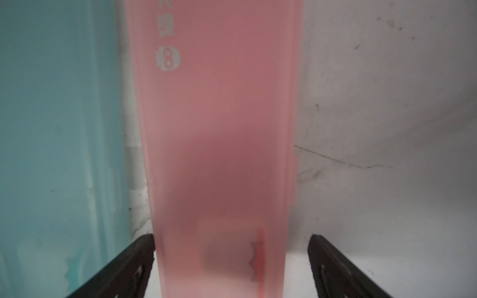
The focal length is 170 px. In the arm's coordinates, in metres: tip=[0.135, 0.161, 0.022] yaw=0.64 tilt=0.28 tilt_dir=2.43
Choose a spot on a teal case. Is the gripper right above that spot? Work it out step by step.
Teal case: pixel (65, 232)
Going straight down, the gripper lands at: (235, 229)
Error right in the picture ≈ -0.117 m
Error up in the picture ≈ -0.006 m
Picture right, in the arm's axes = (cos(yaw), sin(yaw)) = (cos(0.64), sin(0.64)) = (0.802, 0.597)
Picture up, in the arm's axes = (-sin(yaw), cos(yaw)) = (-0.597, 0.802)
Move = error right × picture right + error up × picture up = -0.117 × (0.802, 0.597) + (-0.006) × (-0.597, 0.802) = (-0.090, -0.075) m
Target = tip + move = (0.135, 0.161) + (-0.090, -0.075) = (0.045, 0.086) m
Distance to move = √((-0.090)² + (-0.075)²) = 0.117 m
Lined up (within 0.02 m)? 0.117 ≥ 0.02, so no
